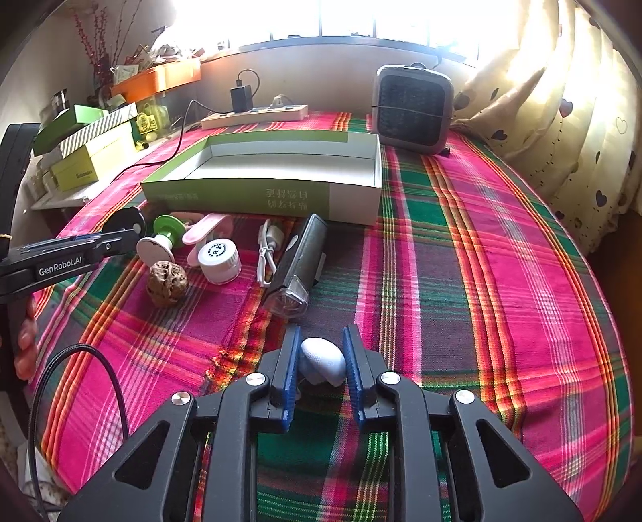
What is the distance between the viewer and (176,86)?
1.456 ft

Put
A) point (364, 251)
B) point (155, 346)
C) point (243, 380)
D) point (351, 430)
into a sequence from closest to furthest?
1. point (243, 380)
2. point (351, 430)
3. point (155, 346)
4. point (364, 251)

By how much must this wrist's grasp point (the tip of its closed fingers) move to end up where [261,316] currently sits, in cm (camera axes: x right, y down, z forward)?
(-3.5, -0.9, 1.2)

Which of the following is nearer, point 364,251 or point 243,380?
point 243,380

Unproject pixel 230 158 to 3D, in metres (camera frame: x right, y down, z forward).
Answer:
(-0.124, -0.156, 0.309)

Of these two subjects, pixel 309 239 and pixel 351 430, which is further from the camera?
pixel 309 239

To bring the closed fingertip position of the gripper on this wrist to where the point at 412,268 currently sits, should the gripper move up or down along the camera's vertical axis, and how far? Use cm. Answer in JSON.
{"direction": "up", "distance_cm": 3.7}

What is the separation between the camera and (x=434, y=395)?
6.9 centimetres

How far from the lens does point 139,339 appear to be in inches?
4.96

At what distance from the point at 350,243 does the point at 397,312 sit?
0.217 ft

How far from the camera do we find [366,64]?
0.459m

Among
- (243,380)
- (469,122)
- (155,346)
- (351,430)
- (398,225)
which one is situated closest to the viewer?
(243,380)

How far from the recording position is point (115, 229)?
166mm

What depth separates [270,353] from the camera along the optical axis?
0.305 ft

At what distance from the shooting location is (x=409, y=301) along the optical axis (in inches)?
5.78

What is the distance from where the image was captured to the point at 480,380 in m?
0.107

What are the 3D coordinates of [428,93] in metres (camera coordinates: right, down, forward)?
(0.151, -0.242, 0.252)

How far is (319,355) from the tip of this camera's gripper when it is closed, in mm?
29

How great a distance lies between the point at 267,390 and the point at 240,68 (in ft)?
2.599

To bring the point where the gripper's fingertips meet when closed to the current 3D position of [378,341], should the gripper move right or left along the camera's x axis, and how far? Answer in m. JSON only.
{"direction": "right", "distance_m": 0.032}

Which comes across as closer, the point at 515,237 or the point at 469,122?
the point at 515,237

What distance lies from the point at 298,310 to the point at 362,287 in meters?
0.048

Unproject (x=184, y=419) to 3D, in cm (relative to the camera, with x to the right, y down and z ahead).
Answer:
(-3.8, 4.2, 5.3)

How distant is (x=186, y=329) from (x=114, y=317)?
7.1cm

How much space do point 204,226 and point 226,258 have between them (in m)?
0.040

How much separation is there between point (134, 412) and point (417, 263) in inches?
8.25

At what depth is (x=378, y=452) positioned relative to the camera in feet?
0.286
